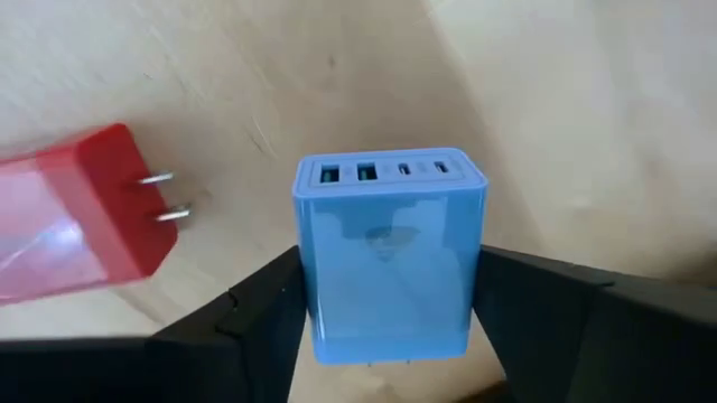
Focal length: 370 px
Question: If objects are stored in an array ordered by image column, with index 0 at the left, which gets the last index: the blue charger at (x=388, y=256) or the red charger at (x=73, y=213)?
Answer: the blue charger

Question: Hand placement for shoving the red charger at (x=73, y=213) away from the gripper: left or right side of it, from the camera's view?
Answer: right

